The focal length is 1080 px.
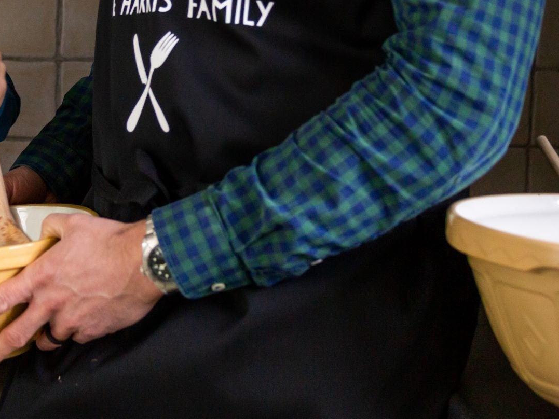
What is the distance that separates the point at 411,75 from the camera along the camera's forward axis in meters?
0.69

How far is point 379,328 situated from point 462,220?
126 millimetres

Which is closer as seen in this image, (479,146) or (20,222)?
(479,146)

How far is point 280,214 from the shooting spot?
72 centimetres

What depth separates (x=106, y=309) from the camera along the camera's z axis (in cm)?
79

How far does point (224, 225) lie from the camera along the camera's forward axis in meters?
0.75

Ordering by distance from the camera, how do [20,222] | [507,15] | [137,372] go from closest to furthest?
[507,15] < [137,372] < [20,222]

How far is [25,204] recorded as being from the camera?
41.0 inches

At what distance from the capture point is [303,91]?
0.80 m

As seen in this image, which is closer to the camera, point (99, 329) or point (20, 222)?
point (99, 329)

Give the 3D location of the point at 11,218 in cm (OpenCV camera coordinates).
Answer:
(-22, 1, 88)

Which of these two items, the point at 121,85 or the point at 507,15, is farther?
the point at 121,85

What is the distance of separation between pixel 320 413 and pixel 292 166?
0.20 metres

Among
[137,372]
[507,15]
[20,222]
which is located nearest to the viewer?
[507,15]

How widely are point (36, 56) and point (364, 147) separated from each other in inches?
35.8

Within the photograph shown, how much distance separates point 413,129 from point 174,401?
11.2 inches

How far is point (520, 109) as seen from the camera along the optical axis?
0.74m

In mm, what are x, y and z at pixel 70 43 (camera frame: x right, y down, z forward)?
(-296, -235, 1500)

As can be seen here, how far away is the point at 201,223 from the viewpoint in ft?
2.46

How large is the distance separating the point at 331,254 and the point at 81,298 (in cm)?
18

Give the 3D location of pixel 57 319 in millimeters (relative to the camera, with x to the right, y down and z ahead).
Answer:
(-164, 81, 796)

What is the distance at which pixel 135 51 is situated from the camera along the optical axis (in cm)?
85

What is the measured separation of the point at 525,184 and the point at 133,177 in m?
0.86
